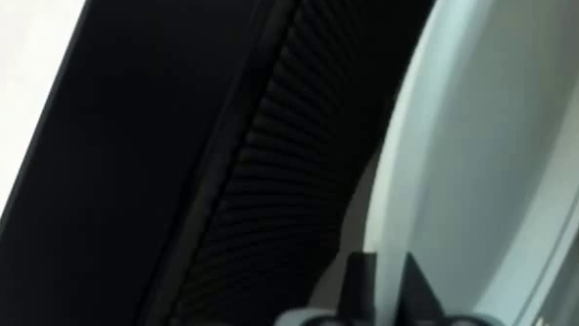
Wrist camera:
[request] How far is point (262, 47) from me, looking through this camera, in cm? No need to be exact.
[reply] Around 20 cm.
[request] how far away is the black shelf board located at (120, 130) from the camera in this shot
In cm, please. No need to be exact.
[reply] Looks like 19 cm.
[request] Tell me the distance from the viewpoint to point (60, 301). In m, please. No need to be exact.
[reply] The camera is 0.19 m from point (60, 301).
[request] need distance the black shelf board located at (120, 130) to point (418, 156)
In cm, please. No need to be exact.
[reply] About 8 cm apart.
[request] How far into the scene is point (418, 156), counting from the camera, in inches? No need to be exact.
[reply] Point (418, 156) sits about 6 in away.
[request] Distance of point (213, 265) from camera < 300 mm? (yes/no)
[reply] yes
